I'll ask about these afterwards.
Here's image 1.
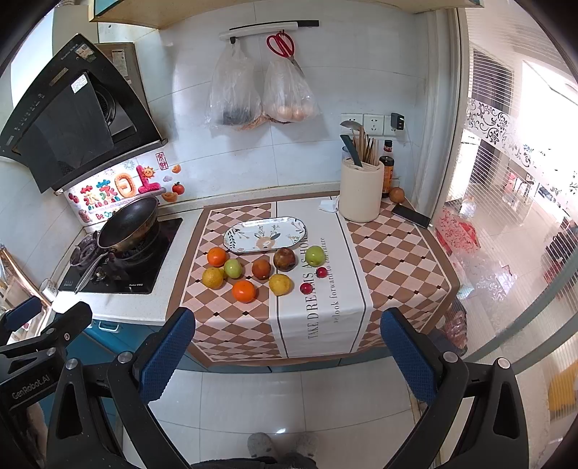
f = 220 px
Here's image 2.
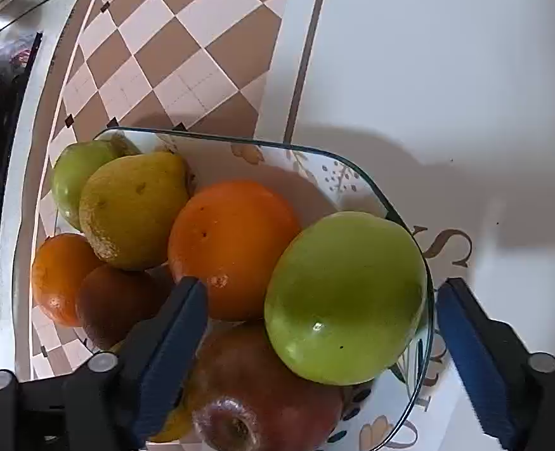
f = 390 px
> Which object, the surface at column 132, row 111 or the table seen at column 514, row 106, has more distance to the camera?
The surface at column 132, row 111.
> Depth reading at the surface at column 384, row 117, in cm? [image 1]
70.6 cm.
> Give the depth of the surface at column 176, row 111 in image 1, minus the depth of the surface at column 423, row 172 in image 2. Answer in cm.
48.5 cm.
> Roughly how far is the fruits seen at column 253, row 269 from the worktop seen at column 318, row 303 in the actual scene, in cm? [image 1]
20.2 cm.
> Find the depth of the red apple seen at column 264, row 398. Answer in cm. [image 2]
13.1 cm.
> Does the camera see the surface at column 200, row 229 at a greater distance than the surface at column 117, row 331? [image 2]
No.
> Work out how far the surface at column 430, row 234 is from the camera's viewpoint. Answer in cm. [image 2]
16.4 cm.
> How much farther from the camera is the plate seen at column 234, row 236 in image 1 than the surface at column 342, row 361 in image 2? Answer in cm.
66.0 cm.
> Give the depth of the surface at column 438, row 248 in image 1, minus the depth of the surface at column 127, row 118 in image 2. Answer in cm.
35.9 cm.
